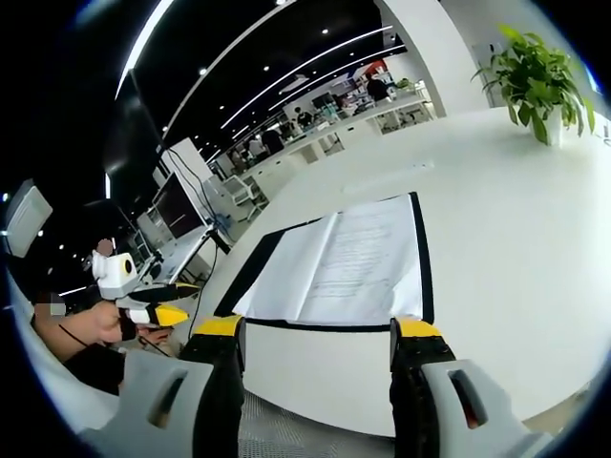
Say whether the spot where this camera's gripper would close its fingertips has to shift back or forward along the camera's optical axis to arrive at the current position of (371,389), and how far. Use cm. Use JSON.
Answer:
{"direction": "forward", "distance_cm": 4.0}

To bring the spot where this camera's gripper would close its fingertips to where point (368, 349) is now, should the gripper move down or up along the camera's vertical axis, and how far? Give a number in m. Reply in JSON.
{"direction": "down", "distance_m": 0.080}

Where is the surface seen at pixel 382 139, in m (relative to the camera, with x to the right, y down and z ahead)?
(0.347, -0.474, 0.904)

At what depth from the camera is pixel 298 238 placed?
20.60 inches

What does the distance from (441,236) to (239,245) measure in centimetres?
66.8

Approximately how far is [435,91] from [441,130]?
2.063 metres

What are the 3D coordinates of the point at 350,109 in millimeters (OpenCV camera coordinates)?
(789, -2646, 3669)

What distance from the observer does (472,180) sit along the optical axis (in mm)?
329

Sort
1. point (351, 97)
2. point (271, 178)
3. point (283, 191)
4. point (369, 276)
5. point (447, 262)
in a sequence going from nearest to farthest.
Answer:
point (447, 262)
point (369, 276)
point (283, 191)
point (271, 178)
point (351, 97)

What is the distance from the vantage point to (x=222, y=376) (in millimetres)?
77

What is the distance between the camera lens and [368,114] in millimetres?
2269

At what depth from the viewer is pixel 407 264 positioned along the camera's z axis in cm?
26.8

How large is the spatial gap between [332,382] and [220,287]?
0.462m

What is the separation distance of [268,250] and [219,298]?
0.655 ft

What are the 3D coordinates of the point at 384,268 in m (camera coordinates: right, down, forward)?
(0.106, 0.053, 0.287)

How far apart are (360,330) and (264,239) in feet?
1.552

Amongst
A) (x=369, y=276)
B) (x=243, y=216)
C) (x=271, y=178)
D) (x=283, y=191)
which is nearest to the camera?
(x=369, y=276)

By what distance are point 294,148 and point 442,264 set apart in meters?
2.813

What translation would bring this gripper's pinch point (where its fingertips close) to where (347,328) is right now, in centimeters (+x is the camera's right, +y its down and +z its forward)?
(4.1, 6.9, 12.6)

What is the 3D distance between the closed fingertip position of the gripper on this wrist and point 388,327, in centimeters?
14.2

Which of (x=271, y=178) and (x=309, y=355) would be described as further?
(x=271, y=178)

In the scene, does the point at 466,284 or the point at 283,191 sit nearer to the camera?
the point at 466,284

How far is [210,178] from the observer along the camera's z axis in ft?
11.430

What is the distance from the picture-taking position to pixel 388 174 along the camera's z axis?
0.560 m

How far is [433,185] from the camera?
0.396 meters

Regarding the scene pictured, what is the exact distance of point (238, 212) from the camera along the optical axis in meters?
3.533
